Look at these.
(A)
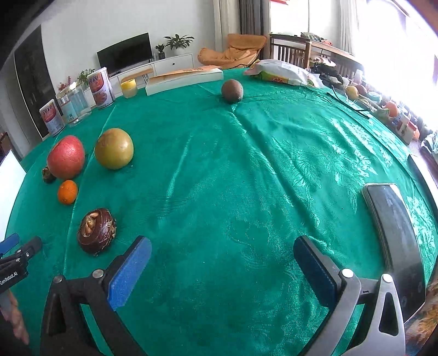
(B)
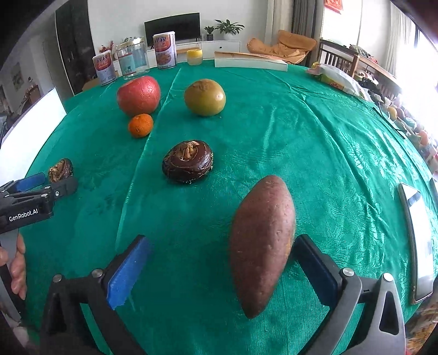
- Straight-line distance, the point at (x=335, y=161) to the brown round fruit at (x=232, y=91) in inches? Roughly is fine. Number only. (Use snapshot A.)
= 8
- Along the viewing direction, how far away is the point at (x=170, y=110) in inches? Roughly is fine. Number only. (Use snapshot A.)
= 11
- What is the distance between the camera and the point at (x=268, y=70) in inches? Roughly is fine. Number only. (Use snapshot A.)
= 13
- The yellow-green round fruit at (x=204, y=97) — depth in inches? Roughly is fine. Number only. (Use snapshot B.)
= 7
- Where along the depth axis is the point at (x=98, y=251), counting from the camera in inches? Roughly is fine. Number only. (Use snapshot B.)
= 4
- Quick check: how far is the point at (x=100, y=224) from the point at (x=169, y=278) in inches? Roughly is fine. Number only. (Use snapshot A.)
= 3
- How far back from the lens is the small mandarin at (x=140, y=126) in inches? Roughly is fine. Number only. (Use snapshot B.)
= 7
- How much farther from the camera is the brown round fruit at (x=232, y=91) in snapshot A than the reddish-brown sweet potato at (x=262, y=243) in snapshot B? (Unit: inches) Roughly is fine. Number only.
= 7
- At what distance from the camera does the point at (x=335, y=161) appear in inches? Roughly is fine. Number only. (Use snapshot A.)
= 7
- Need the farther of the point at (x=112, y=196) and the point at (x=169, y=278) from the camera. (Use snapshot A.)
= point at (x=112, y=196)
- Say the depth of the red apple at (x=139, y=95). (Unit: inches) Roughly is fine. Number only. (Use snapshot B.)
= 7
